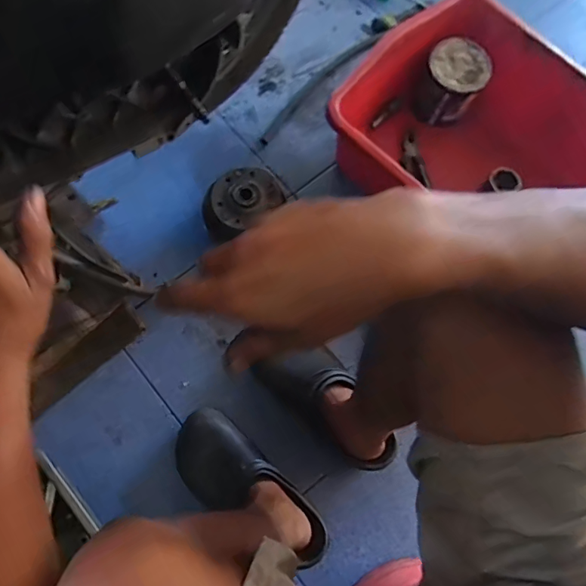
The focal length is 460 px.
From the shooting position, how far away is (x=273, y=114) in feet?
3.04

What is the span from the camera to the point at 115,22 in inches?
14.12

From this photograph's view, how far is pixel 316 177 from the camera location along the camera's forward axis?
860mm

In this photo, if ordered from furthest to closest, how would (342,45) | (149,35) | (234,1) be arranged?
(342,45) > (234,1) > (149,35)

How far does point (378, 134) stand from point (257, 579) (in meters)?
0.82

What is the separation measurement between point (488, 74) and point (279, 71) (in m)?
0.37

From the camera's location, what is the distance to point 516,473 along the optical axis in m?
0.31

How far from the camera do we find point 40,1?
0.34 m

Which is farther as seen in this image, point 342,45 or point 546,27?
point 546,27

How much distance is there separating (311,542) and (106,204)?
645 mm

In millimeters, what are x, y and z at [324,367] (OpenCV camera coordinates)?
(43, 111, 675)

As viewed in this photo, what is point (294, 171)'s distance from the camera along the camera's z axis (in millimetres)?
885

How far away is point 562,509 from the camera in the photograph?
310 millimetres

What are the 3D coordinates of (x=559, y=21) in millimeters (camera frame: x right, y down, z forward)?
(567, -578, 1140)

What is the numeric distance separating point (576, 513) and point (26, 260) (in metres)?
0.40

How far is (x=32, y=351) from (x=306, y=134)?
0.73 m

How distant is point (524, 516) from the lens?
12.64 inches

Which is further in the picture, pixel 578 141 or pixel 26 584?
pixel 578 141

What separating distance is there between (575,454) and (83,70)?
0.44m

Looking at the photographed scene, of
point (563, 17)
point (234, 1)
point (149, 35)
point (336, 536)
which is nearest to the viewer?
point (149, 35)

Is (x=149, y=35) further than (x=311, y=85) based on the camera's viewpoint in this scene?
No

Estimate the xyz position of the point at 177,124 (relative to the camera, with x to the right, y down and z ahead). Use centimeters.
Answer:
(-16.2, -22.9, 65.5)

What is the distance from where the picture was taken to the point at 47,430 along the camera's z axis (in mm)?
625
